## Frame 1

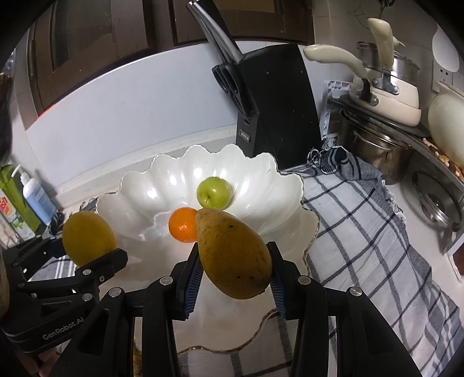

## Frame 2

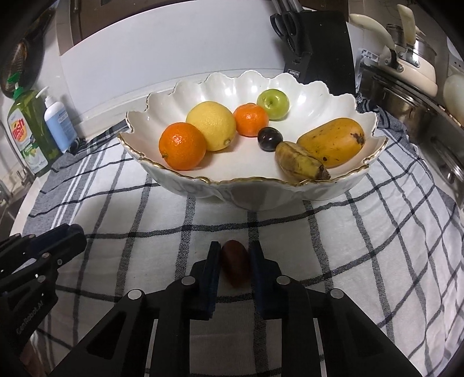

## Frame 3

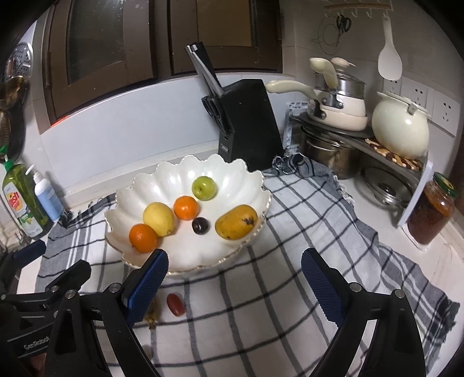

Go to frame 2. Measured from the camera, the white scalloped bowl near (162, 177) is 10 centimetres away.
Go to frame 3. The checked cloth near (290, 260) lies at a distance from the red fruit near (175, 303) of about 17 centimetres.
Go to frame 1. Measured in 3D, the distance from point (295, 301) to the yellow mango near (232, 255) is 4 centimetres.
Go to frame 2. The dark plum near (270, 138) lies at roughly 18 centimetres from the camera.
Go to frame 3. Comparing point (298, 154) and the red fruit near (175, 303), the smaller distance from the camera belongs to the red fruit near (175, 303).
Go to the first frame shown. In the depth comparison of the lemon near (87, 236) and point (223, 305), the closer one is the lemon near (87, 236).
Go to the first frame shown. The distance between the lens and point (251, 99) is 22 centimetres.
